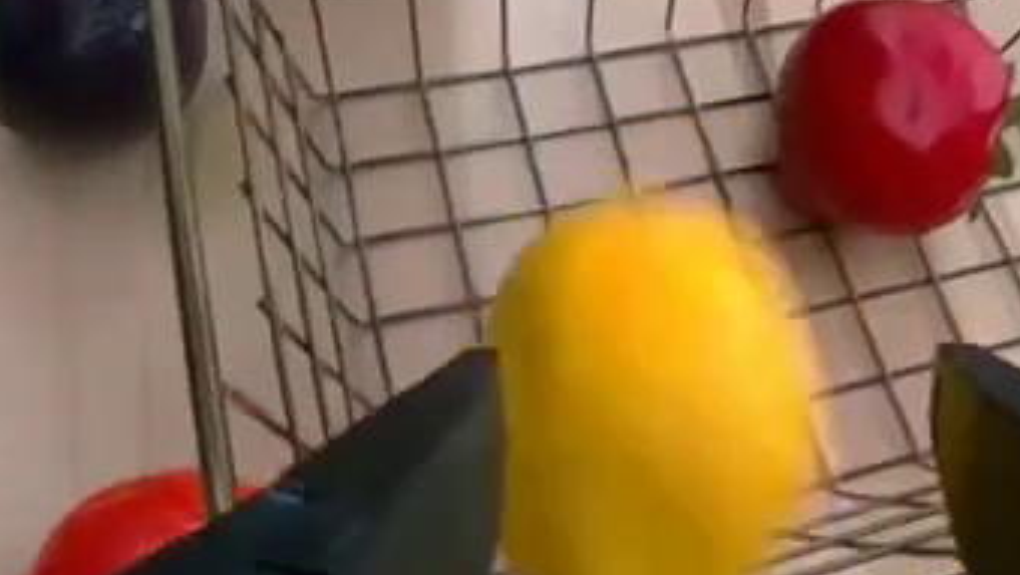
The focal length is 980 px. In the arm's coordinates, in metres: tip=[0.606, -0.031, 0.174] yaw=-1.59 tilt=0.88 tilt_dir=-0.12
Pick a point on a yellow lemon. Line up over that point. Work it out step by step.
Yellow lemon: pixel (654, 456)
Spot straight below the gripper: (684, 444)
Offset right in the picture ≈ -0.003 m
Offset up in the picture ≈ -0.001 m
Picture right, in the arm's axes = (cos(yaw), sin(yaw)) = (cos(-1.59), sin(-1.59)) = (-0.019, -1.000)
Picture up, in the arm's axes = (-sin(yaw), cos(yaw)) = (1.000, -0.019)
Move = offset right × picture right + offset up × picture up = -0.003 × (-0.019, -1.000) + (-0.001) × (1.000, -0.019) = (-0.001, 0.003) m
Target = tip + move = (0.606, -0.031) + (-0.001, 0.003) = (0.605, -0.028) m
Distance to move = √((-0.001)² + 0.003²) = 0.003 m
Lined up before the move (within 0.02 m)? 0.003 < 0.02, so yes
